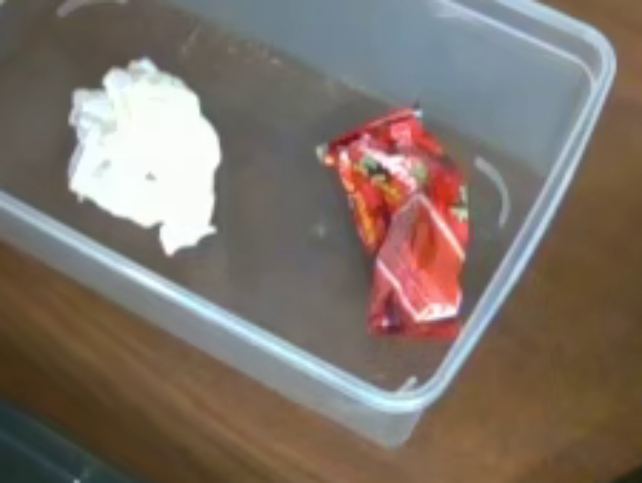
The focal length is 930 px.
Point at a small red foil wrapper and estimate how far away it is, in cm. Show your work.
Pixel: (400, 175)
Edges: (377, 122), (441, 335)
Size in pixels = √((441 - 377)² + (335 - 122)²) = 222 px
Real size ≈ 10.8 cm
Depth = focal length × real size / size in pixels = 930 × 10.8 / 222 = 45.2 cm
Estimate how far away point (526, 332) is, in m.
0.43
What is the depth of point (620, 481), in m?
0.39
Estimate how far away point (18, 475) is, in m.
0.40
